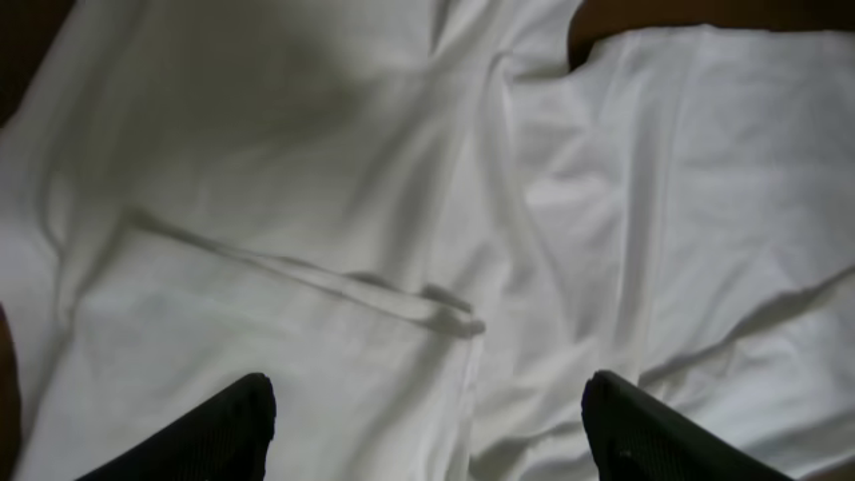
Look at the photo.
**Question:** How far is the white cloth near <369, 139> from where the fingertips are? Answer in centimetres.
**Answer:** 14.0 centimetres

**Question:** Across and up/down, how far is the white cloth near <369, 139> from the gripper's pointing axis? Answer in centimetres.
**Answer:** 2.9 centimetres to the left, then 2.5 centimetres up

